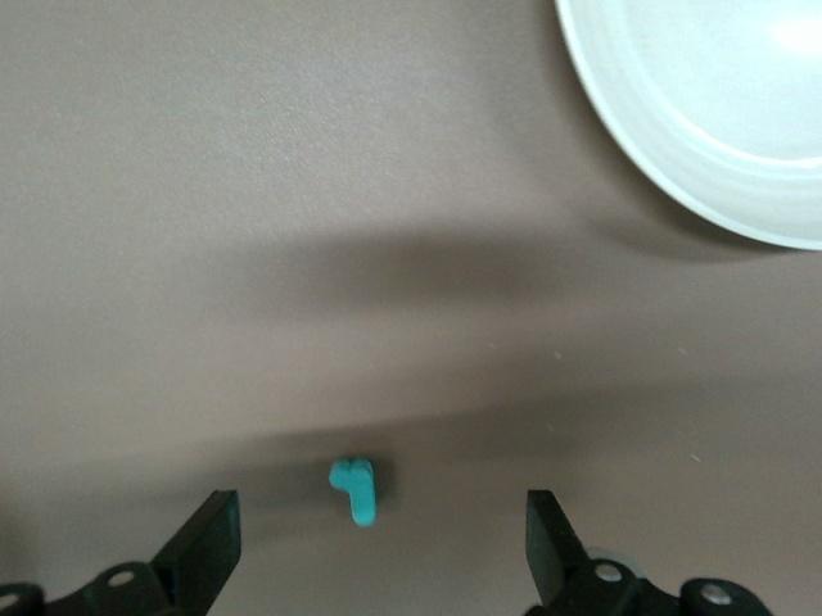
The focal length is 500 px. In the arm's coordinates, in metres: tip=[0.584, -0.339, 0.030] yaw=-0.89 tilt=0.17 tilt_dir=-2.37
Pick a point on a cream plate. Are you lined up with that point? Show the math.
Cream plate: at (703, 86)
Going straight down, the gripper lands at: (387, 442)
Error right in the image ≈ 0.113 m
Error up in the image ≈ 0.131 m
Image right, in the arm's axes = (cos(yaw), sin(yaw)) = (cos(-0.89), sin(-0.89)) = (0.629, -0.777)
Image up, in the arm's axes = (-sin(yaw), cos(yaw)) = (0.777, 0.629)
Move = error right × image right + error up × image up = 0.113 × (0.629, -0.777) + 0.131 × (0.777, 0.629) = (0.173, -0.005) m
Goal = tip + move = (0.584, -0.339) + (0.173, -0.005) = (0.757, -0.344) m
Distance to move = √(0.173² + (-0.005)²) = 0.173 m
Lined up (within 0.02 m)? 0.173 ≥ 0.02, so no
